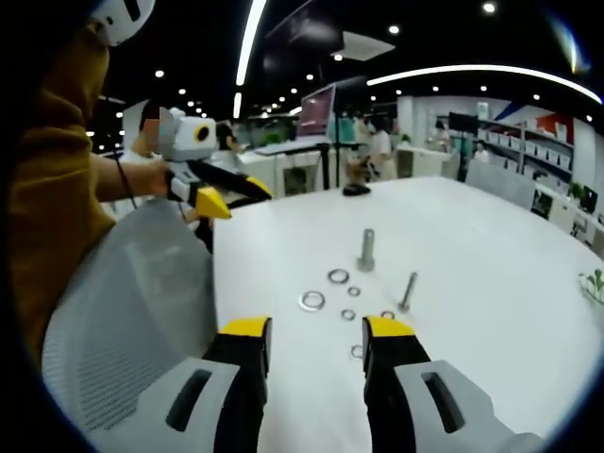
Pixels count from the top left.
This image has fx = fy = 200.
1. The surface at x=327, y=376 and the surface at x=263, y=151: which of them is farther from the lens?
the surface at x=263, y=151
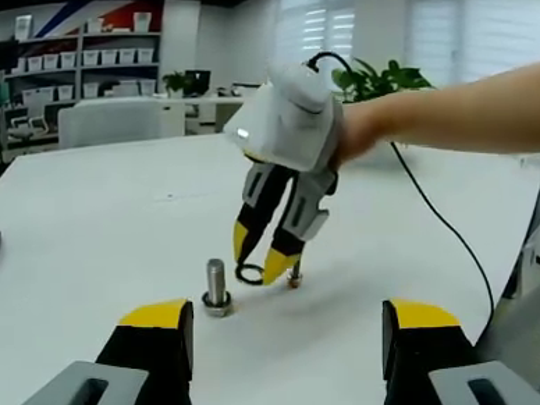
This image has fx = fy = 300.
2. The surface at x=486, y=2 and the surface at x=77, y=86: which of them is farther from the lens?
the surface at x=77, y=86
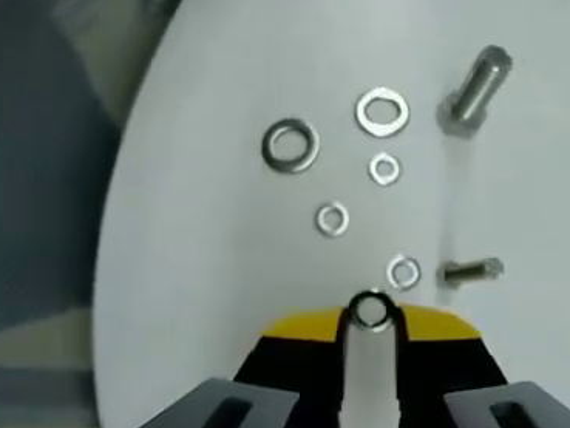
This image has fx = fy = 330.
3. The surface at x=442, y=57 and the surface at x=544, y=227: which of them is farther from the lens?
the surface at x=442, y=57
